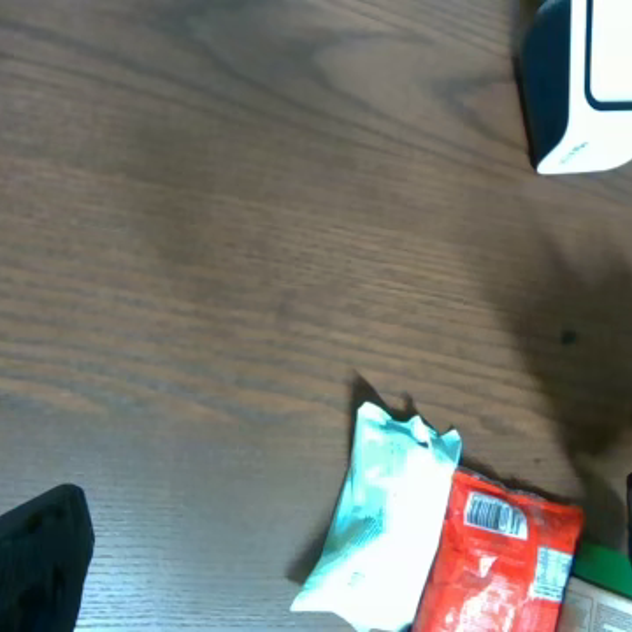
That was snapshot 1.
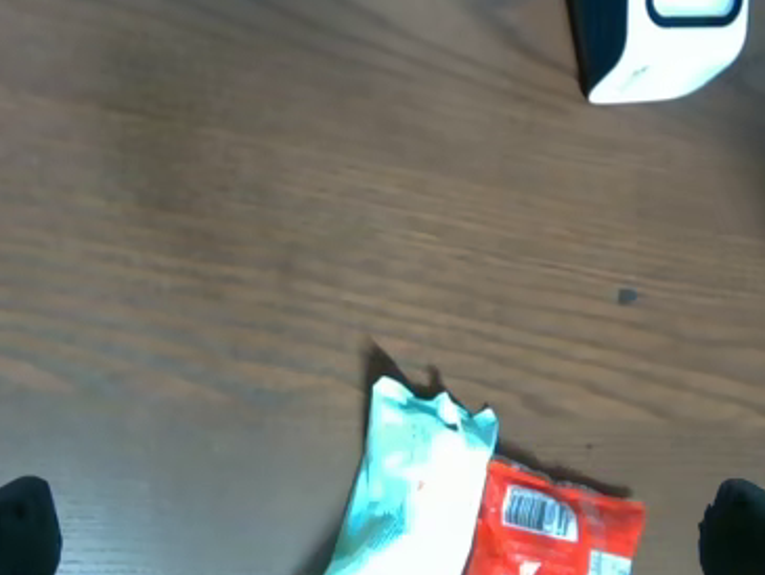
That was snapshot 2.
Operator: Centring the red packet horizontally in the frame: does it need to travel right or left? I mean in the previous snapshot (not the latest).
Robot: Left
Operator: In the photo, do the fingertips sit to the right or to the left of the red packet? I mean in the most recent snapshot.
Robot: Left
